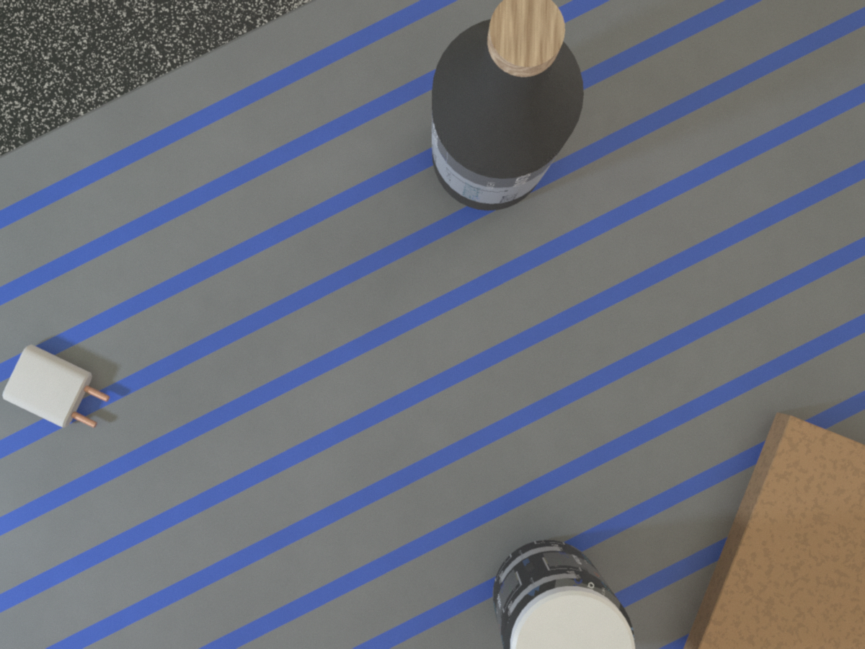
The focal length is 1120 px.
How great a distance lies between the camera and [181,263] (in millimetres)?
746

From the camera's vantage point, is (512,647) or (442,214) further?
(442,214)

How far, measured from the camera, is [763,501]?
0.714 meters

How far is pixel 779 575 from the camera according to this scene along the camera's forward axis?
71.3 centimetres

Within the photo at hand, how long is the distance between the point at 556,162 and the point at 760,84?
0.146m

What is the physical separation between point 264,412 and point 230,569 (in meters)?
0.106

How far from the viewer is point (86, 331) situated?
745 millimetres

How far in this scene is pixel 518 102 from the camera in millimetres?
509

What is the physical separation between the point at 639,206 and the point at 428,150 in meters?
0.145

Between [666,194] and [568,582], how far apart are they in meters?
0.274

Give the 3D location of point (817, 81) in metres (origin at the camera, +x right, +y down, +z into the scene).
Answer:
(0.256, -0.162, 0.747)

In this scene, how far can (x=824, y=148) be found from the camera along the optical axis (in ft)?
2.449

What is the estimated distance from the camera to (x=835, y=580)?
2.340ft

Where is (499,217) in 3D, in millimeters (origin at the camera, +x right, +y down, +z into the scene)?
(45, -71, 746)

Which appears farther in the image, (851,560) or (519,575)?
(851,560)

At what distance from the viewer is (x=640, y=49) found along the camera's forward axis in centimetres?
74.7

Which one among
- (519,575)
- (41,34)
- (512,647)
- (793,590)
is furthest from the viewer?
(41,34)
